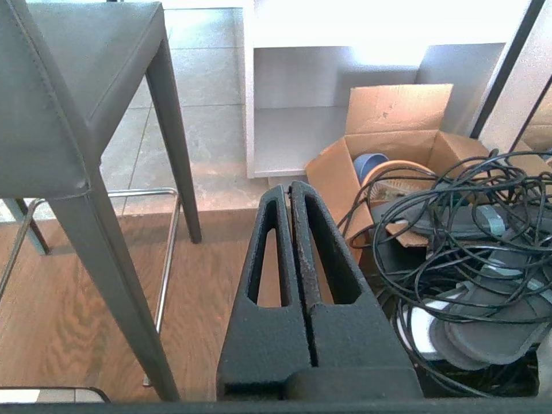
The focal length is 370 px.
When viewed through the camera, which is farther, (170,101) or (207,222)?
(207,222)

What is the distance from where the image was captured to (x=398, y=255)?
1.937 ft

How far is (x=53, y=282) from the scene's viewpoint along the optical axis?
0.852 metres

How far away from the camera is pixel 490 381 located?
0.478 meters

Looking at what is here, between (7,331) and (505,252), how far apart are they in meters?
0.946

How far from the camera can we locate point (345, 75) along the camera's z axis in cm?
118.4

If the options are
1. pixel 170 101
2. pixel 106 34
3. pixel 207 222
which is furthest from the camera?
pixel 207 222

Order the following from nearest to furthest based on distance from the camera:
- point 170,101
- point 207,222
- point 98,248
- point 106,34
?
point 98,248 → point 106,34 → point 170,101 → point 207,222

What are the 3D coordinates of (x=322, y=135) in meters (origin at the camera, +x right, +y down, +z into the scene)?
(0.143, -0.216, 1.130)

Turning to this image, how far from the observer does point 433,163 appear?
0.973 m

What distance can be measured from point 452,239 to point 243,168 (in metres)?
0.758

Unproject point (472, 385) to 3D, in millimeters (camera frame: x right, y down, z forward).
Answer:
(251, 229, 476)

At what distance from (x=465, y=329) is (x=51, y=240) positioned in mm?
951

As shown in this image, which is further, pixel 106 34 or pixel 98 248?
pixel 106 34

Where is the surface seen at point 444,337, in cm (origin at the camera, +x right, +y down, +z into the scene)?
(21.6, 16.6, 47.6)

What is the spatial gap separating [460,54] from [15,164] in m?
1.036

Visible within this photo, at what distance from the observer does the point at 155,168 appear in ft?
3.846

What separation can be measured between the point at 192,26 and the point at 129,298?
1989 mm

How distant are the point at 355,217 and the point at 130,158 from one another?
0.815 m

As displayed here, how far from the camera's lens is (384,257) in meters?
0.591

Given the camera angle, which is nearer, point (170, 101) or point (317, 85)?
point (170, 101)

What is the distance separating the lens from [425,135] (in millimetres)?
946

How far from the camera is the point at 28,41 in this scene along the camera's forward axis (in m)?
0.220
